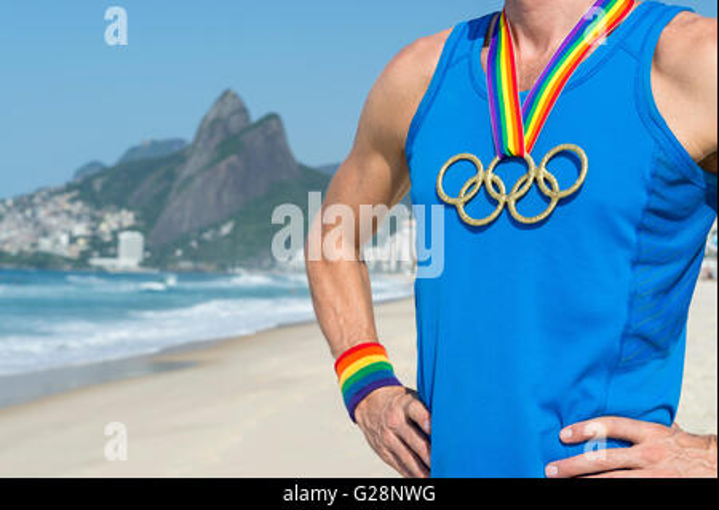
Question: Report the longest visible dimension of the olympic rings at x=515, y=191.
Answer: 0.18 m

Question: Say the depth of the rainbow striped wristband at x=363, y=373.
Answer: 1.61 m

